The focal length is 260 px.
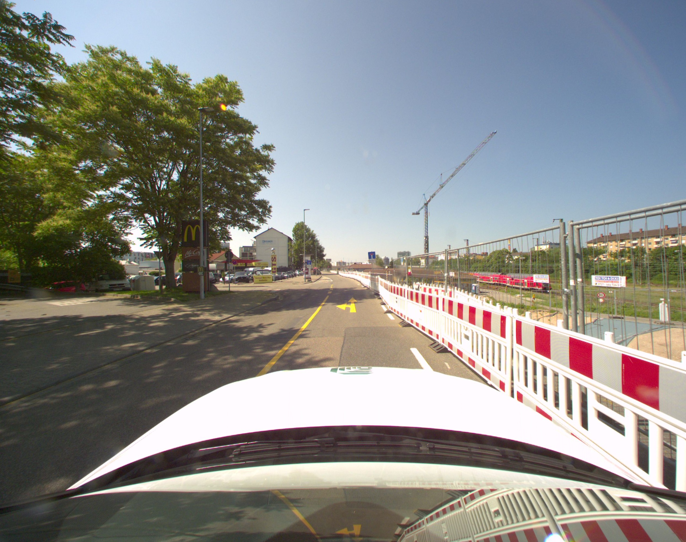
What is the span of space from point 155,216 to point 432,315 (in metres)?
17.6

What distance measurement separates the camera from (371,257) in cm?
2132

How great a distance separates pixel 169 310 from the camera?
33.4 feet

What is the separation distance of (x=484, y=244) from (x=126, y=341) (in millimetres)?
7894

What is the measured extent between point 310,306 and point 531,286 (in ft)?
263

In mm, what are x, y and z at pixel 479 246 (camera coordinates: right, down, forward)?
(2197, -380, 4272)

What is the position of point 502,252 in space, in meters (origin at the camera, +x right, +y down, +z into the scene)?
(2.22, -0.25, 3.68)

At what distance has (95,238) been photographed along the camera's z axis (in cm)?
1853

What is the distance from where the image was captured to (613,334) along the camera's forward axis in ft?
48.6

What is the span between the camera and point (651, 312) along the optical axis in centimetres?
1996

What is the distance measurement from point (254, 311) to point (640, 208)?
10907mm

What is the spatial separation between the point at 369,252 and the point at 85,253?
20.2m

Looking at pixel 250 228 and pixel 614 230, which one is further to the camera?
pixel 250 228

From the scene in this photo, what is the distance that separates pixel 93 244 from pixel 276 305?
16536mm

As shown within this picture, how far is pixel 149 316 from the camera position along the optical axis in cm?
900

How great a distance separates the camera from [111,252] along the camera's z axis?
19.9 m

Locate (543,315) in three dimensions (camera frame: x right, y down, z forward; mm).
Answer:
(16244, 3773, 21343)

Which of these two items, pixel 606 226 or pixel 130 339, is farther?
pixel 130 339

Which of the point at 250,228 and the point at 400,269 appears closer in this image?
the point at 400,269

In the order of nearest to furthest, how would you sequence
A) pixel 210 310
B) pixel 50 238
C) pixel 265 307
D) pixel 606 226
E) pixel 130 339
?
pixel 606 226, pixel 130 339, pixel 210 310, pixel 265 307, pixel 50 238

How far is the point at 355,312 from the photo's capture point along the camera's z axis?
9.50m

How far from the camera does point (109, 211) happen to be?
524 inches

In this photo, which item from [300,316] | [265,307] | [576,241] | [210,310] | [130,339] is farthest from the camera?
[265,307]
